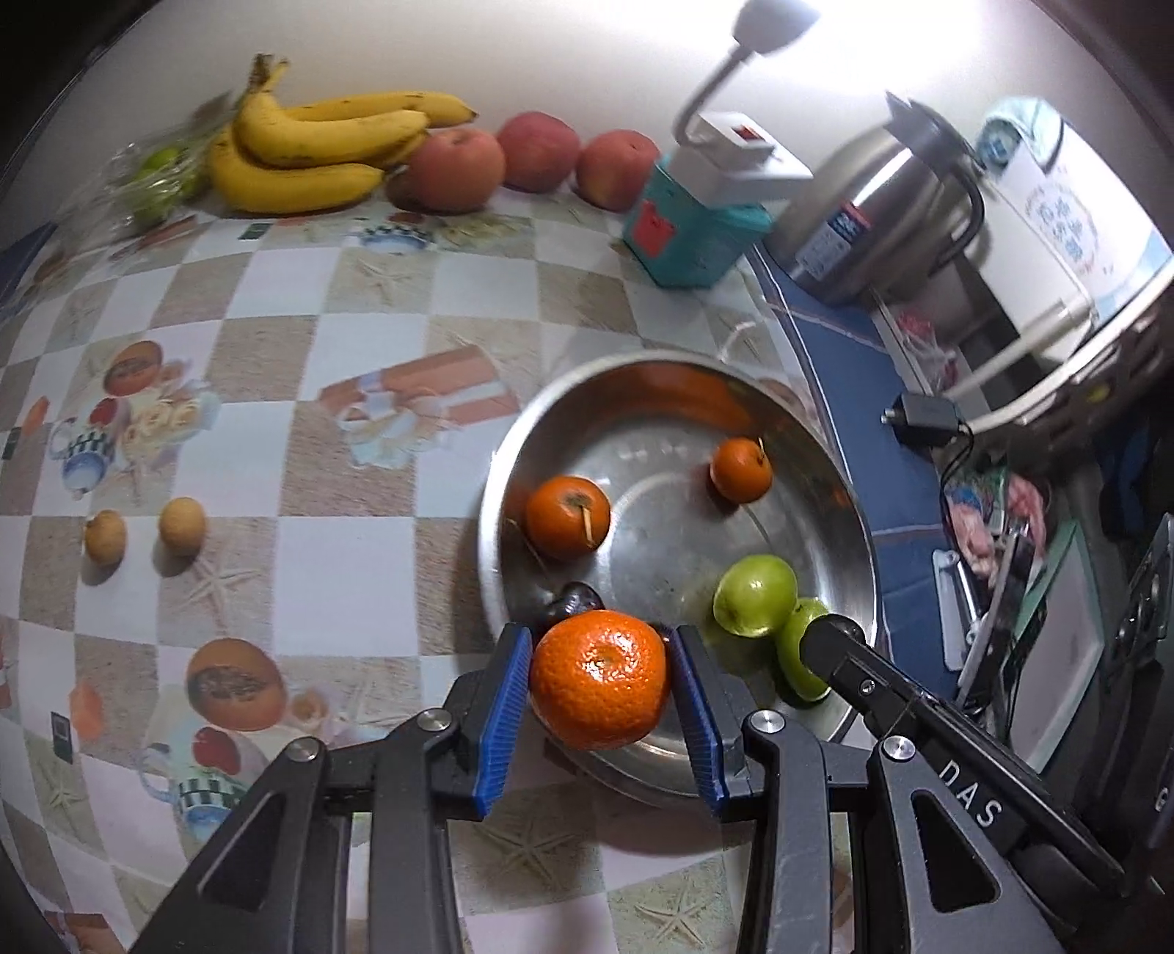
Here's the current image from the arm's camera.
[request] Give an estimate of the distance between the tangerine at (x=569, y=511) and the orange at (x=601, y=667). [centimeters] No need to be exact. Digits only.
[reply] 9
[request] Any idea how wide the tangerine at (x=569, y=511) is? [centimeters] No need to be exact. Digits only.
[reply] 4
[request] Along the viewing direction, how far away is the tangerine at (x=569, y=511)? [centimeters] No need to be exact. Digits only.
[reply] 18
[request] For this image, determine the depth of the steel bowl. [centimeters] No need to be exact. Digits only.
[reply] 25
